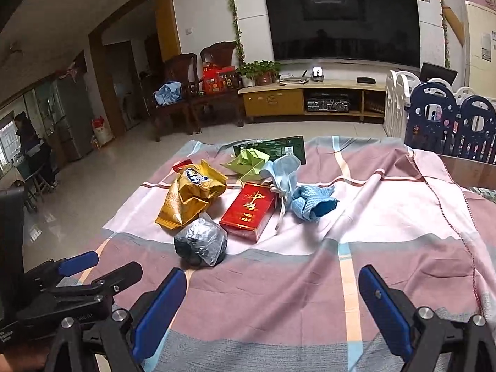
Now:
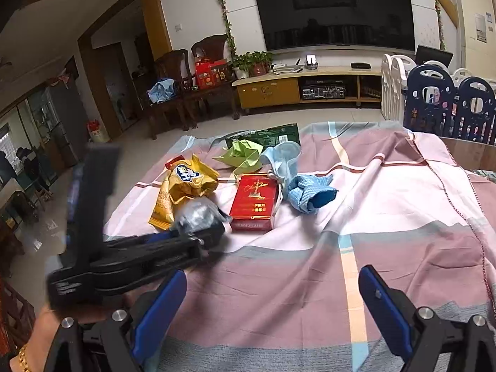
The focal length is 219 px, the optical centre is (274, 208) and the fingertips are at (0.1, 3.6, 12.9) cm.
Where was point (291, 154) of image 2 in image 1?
[291, 168]
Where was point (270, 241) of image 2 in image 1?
[274, 246]
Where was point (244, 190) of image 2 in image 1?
[243, 198]
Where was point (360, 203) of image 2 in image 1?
[359, 215]
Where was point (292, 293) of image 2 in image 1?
[293, 293]
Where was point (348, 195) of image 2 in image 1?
[349, 206]
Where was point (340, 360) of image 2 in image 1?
[336, 357]
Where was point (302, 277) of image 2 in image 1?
[303, 279]
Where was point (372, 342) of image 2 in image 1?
[366, 342]
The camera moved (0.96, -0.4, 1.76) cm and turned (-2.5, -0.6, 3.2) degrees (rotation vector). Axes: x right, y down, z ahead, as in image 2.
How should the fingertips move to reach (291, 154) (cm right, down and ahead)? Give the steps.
Same point in image 1: (291, 168)
Lens distortion: small
Corrected for the turn = (291, 168) rotated by (2.5, 0.6, -3.2) degrees = (291, 157)
Shift in y = 157 - 154 = 3 px, too small to triangulate
Depth by eye ≈ 30.8 cm
Right of the camera ≈ 2.5 cm
Down from the camera ≈ -7.8 cm
From the fingertips = (right, down, depth) - fingertips = (2.5, -7.8, 30.8) - (0.1, 3.6, 12.9) = (2.4, -11.4, 17.9) cm
Would the fingertips close on that exact spot? no
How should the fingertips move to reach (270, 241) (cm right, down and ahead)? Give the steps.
Same point in image 1: (274, 246)
Lens distortion: small
Corrected for the turn = (274, 246) rotated by (2.5, 0.6, -3.2) degrees = (278, 236)
Shift in x = 278 - 270 = 8 px, too small to triangulate
Depth by eye ≈ 25.8 cm
Right of the camera = (x - centre x) * depth / focal length = (270 - 274) * 25.8 / 219 = -0.5 cm
Down from the camera = (y - centre y) * depth / focal length = (241 - 208) * 25.8 / 219 = 3.9 cm
From the fingertips = (right, down, depth) - fingertips = (-0.5, 3.9, 25.8) - (0.1, 3.6, 12.9) = (-0.6, 0.3, 12.9) cm
Would the fingertips close on that exact spot? no
